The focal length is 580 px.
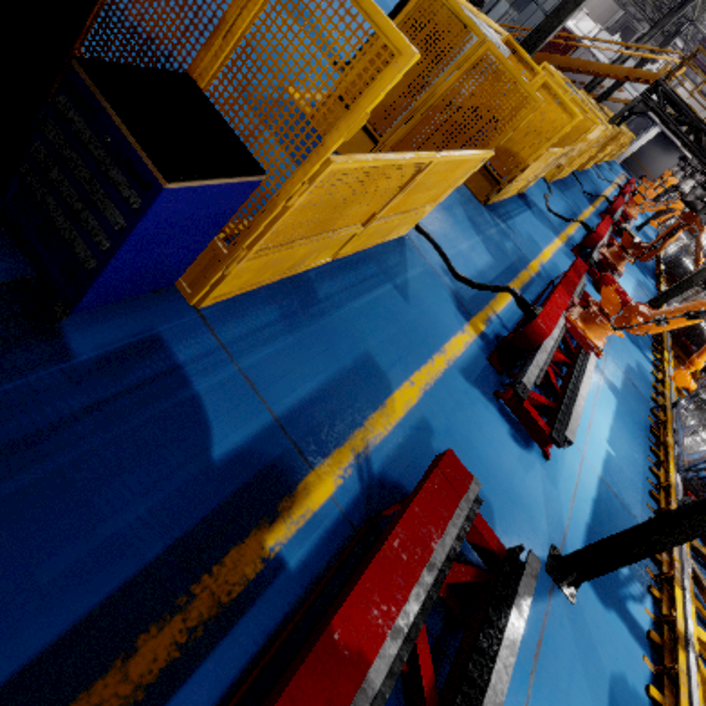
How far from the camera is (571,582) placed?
5.32 meters

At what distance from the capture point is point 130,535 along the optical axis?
2.91 m

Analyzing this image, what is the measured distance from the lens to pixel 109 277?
3011 mm

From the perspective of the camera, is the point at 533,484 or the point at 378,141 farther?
the point at 378,141

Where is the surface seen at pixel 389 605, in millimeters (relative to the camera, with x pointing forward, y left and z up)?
(2991, -169, -1208)

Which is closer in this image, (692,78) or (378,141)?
(378,141)

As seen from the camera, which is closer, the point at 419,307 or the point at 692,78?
the point at 419,307

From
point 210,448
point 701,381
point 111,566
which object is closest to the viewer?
point 111,566

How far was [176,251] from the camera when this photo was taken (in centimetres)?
331

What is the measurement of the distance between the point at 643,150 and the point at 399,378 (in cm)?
5021

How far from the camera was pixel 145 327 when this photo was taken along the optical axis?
11.9ft

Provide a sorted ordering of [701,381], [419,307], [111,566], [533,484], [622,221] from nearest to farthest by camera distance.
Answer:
[111,566] → [533,484] → [419,307] → [701,381] → [622,221]

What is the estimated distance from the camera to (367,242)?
20.6 feet

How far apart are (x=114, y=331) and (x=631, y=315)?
7468 mm

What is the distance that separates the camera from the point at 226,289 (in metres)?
4.20

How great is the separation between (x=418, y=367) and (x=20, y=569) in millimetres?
3880

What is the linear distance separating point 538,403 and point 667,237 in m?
8.53

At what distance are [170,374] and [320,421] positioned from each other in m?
1.21

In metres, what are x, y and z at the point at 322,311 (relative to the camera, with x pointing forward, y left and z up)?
(5.11, 0.28, 0.39)

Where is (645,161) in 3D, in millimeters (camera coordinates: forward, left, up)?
(46694, -23936, 15911)

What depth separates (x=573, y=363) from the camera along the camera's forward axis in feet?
27.7

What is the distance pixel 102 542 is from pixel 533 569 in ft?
10.0

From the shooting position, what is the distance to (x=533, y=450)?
6.44m
